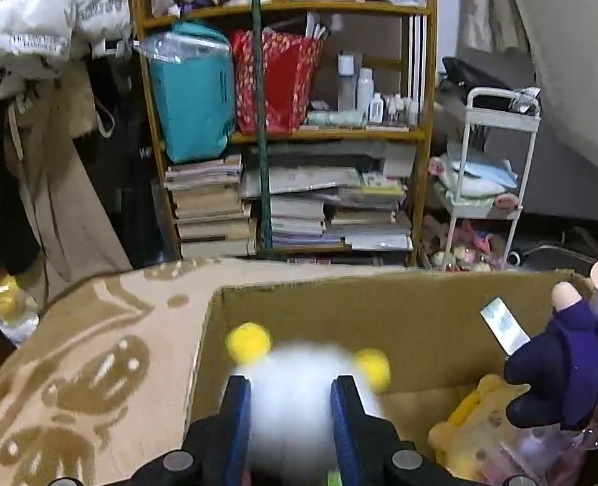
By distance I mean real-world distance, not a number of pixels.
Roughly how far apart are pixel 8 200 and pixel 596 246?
1.695 metres

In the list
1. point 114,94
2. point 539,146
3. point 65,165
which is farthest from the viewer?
point 539,146

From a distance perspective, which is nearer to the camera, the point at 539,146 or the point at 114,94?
the point at 114,94

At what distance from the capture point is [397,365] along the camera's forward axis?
0.250 meters

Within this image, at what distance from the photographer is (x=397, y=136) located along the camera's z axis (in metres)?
0.919

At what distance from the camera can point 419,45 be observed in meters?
0.965

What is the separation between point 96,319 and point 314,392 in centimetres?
36.0

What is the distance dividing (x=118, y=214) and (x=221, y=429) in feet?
3.323

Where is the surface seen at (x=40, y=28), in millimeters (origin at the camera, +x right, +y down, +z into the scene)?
(-422, -377, 463)

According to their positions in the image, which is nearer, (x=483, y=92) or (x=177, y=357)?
(x=177, y=357)

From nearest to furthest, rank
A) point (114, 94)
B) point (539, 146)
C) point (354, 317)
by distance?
1. point (354, 317)
2. point (114, 94)
3. point (539, 146)

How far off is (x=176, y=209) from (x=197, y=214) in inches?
2.22

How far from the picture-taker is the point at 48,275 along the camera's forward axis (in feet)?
2.802

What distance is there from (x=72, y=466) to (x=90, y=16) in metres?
0.797

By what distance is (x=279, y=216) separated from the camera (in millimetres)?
1027

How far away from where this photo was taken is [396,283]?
0.216 m

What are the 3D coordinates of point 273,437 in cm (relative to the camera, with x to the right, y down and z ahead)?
(-0.7, 5.2, 9.5)

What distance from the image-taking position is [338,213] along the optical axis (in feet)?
3.497

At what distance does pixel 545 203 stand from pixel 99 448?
5.171 feet

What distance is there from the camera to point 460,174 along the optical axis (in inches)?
32.07

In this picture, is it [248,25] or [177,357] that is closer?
[177,357]

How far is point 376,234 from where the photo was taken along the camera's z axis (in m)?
1.071

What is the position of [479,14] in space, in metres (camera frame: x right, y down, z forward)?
(0.520, -0.680, 0.887)
